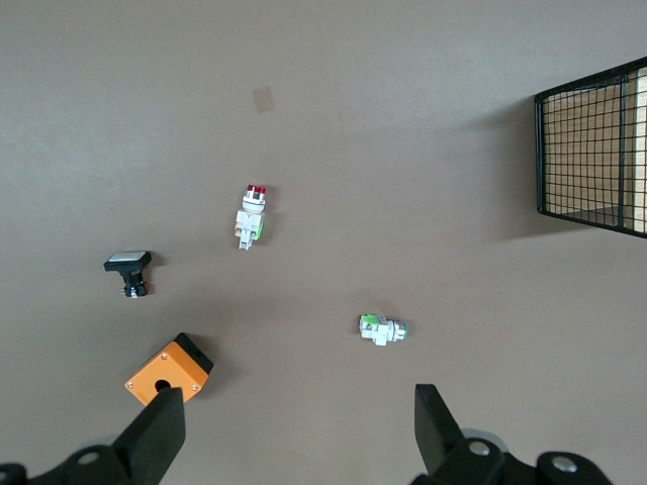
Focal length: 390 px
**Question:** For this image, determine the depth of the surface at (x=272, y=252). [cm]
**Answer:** 54.4

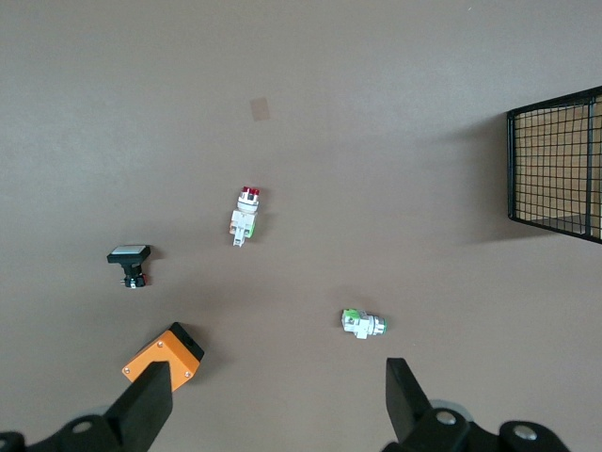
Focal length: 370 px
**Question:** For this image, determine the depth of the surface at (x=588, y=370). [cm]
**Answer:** 58.7

